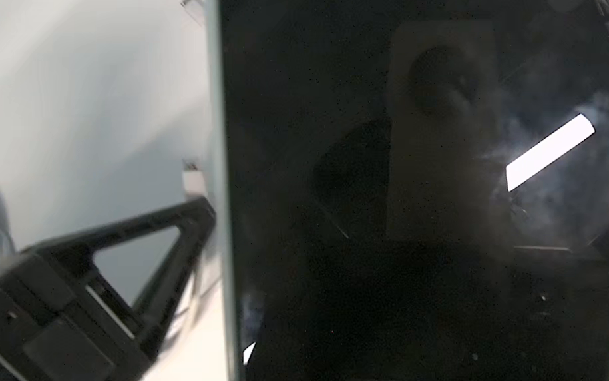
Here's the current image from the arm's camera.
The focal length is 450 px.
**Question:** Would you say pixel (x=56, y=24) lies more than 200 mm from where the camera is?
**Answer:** Yep.

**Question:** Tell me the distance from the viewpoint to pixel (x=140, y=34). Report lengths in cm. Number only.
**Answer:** 36

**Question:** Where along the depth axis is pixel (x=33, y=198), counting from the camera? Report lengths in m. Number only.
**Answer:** 0.39

